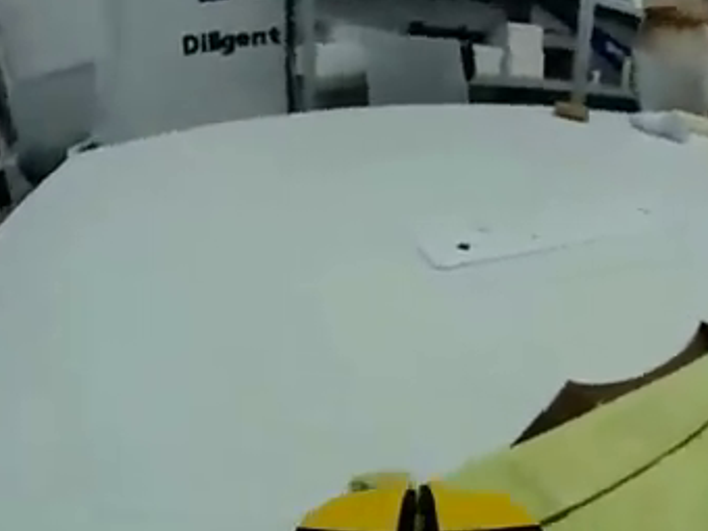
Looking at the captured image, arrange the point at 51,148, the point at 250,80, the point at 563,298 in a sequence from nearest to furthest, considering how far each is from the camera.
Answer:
the point at 563,298 → the point at 51,148 → the point at 250,80

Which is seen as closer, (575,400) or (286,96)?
(575,400)

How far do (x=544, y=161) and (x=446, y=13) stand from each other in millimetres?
2311

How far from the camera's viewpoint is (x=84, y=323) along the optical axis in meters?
0.25

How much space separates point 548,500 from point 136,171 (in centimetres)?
59.8

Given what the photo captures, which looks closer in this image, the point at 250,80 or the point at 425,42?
the point at 425,42

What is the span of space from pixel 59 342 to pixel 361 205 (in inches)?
10.68

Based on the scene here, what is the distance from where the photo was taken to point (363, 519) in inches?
3.49

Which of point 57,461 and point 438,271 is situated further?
point 438,271

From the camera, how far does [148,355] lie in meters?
0.23

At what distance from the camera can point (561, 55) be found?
7.541 feet

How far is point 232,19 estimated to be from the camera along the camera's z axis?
203.6cm

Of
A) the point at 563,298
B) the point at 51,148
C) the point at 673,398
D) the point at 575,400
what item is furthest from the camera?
the point at 51,148

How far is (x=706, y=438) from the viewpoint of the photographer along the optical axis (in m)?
0.13

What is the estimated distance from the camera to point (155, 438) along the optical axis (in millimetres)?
175

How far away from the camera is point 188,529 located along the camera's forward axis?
13.6cm

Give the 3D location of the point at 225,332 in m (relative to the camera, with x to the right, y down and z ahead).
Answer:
(-0.073, 0.036, 0.241)

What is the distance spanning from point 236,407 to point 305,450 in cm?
4.2

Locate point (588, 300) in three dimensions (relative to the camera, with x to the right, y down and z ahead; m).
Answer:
(0.147, 0.021, 0.251)

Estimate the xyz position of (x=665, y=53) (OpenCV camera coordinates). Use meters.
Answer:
(1.028, -0.761, 1.109)

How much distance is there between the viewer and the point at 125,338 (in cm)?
23.8

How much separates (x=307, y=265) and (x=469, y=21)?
2.69 m

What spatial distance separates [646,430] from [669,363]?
79 millimetres
